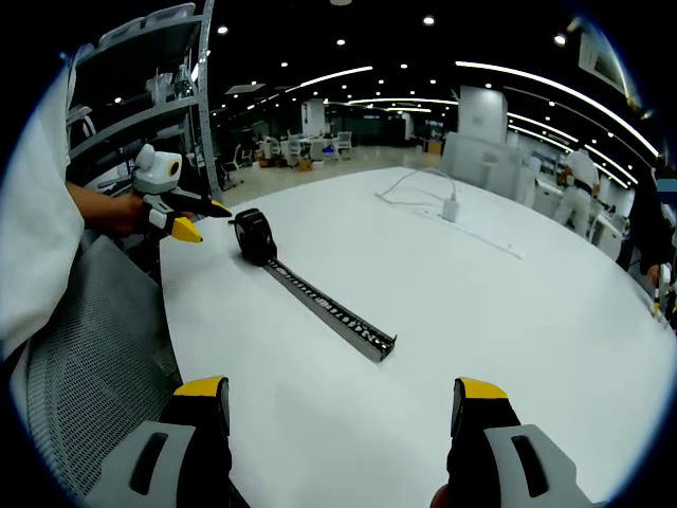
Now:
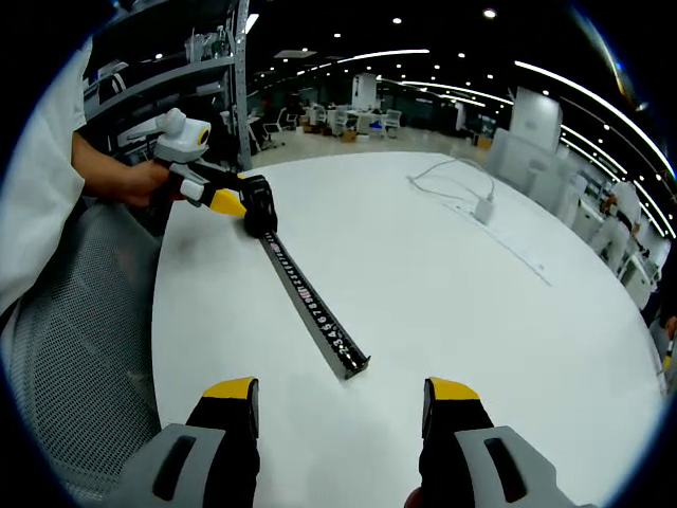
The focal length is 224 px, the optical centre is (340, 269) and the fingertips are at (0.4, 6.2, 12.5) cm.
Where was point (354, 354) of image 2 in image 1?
[382, 338]
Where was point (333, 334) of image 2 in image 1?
[359, 328]
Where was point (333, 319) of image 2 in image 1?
[355, 316]
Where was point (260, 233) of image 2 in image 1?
[263, 261]
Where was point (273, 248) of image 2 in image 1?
[280, 272]
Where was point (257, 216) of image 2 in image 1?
[257, 246]
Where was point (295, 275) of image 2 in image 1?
[308, 290]
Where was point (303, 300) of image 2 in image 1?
[325, 309]
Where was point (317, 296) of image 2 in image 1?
[335, 302]
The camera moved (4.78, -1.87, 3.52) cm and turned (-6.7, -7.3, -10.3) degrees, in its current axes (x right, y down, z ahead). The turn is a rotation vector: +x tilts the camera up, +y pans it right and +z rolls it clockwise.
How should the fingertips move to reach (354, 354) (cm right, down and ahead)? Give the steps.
Same point in image 1: (382, 338)
Lens distortion: small
Without the rotation = (382, 338) rotated by (6.7, 7.3, 10.3) degrees = (400, 321)
Shift in x = 400 - 354 = 46 px
Pixels from centre = 400 - 340 = 60 px
Depth = (focal length * move right - pixels from centre * move ahead) / shift = (224 * 4.78 - 60 * 3.52) / 46 = (1070.72 - 211.2) / 46 = 859.52 / 46 = 18.7 cm
Right of the camera ≈ 1.2 cm
Down from the camera ≈ 7.5 cm
Offset = (right, down, depth) - fingertips = (1.2, 7.5, 18.7) - (0.4, 6.2, 12.5) = (0.8, 1.3, 6.2) cm
Between the fingers? no
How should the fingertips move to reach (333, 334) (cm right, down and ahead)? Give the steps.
Same point in image 1: (359, 328)
Lens distortion: small
Without the rotation = (359, 328) rotated by (6.7, 7.3, 10.3) degrees = (379, 306)
Shift in x = 379 - 333 = 46 px
Pixels from centre = 379 - 340 = 39 px
Depth = (focal length * move right - pixels from centre * move ahead) / shift = (224 * 4.78 - 39 * 3.52) / 46 = (1070.72 - 137.28) / 46 = 933.44 / 46 = 20.3 cm
Right of the camera ≈ -0.7 cm
Down from the camera ≈ 6.1 cm
Offset = (right, down, depth) - fingertips = (-0.7, 6.1, 20.3) - (0.4, 6.2, 12.5) = (-1.1, -0.1, 7.8) cm
Between the fingers? no
